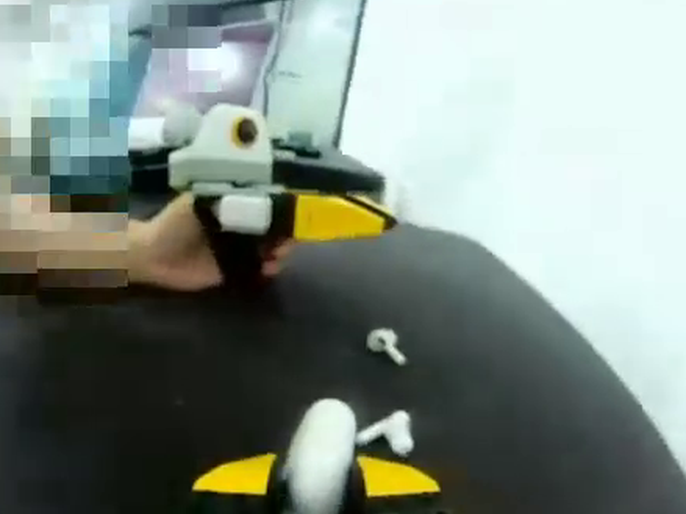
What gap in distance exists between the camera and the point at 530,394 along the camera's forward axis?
214 millimetres

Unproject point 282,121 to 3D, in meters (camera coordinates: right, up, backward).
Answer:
(-0.413, 0.984, -2.193)

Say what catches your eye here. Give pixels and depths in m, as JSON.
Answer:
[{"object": "dark mat", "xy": [568, 446], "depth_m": 0.164}, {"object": "white charging case", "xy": [319, 463], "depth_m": 0.090}]

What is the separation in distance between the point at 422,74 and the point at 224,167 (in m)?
0.979

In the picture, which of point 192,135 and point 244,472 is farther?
point 192,135

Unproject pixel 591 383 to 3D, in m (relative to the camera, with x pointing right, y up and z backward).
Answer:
(0.252, -0.112, -0.242)

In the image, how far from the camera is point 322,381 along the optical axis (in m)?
0.191

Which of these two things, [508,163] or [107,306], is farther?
[508,163]

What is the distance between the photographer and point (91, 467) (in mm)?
95

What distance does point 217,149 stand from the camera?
0.229m

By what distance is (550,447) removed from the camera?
0.163 metres

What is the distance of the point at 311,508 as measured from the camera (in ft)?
0.267

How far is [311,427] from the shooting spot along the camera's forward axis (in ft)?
0.345

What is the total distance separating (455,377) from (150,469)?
20.4 cm

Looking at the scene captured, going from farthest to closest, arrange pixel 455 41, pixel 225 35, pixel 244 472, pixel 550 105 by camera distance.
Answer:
pixel 455 41, pixel 225 35, pixel 550 105, pixel 244 472

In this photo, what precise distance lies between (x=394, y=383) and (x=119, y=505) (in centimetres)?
17.6

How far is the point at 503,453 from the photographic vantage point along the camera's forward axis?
156 mm

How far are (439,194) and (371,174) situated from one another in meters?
0.481
